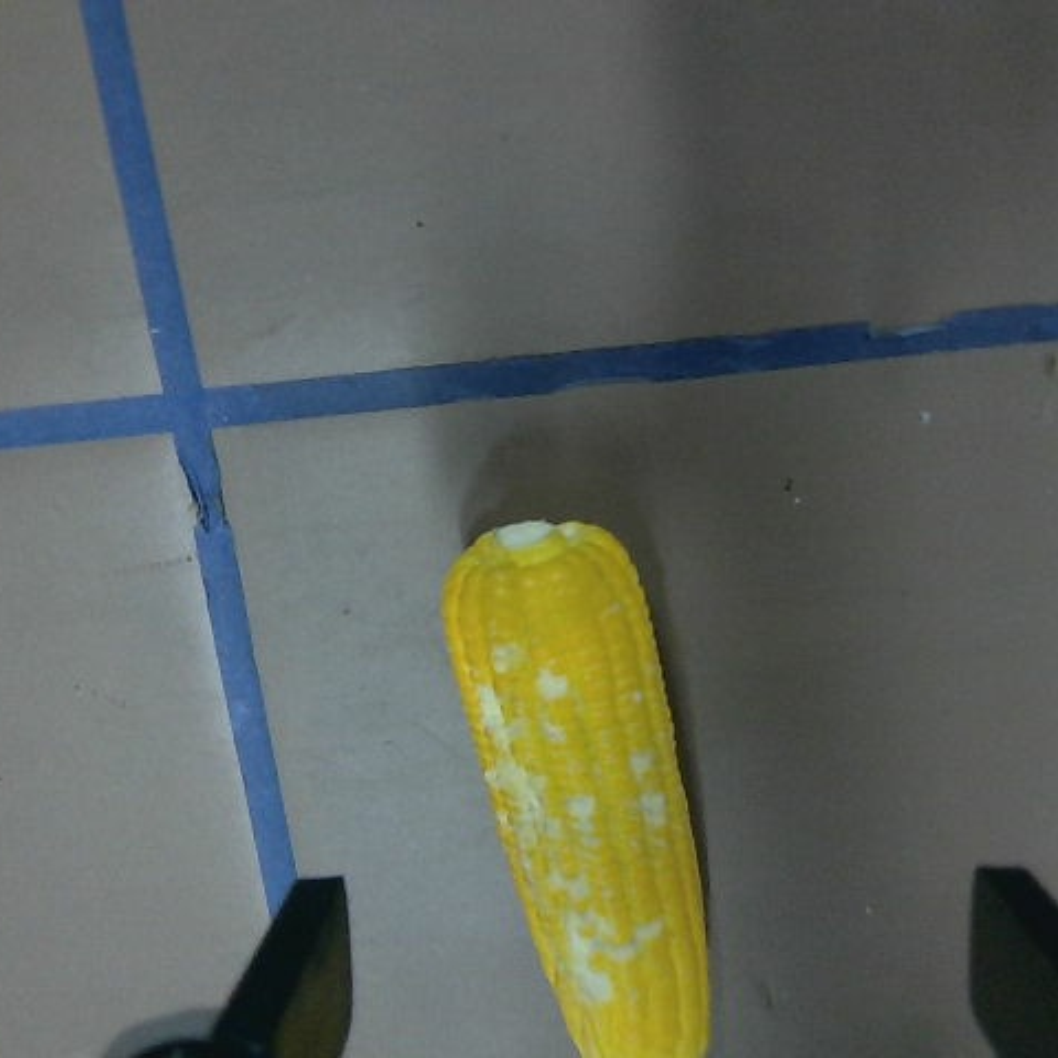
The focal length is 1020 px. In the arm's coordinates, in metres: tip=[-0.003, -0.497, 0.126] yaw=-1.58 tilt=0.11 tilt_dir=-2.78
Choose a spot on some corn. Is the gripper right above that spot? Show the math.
Corn: at (580, 792)
Going straight down, the gripper lands at: (615, 714)
Error right in the image: about -0.009 m
Error up in the image: about -0.018 m
Image right, in the arm's axes = (cos(yaw), sin(yaw)) = (cos(-1.58), sin(-1.58)) = (-0.009, -1.000)
Image up, in the arm's axes = (-sin(yaw), cos(yaw)) = (1.000, -0.009)
Move = error right * image right + error up * image up = -0.009 * (-0.009, -1.000) + (-0.018) * (1.000, -0.009) = (-0.018, 0.009) m
New position = tip + move = (-0.003, -0.497) + (-0.018, 0.009) = (-0.021, -0.488) m
Distance to move = sqrt((-0.018)^2 + 0.009^2) = 0.02012 m
Lined up (within 0.02 m)? 0.02012 >= 0.02, so no
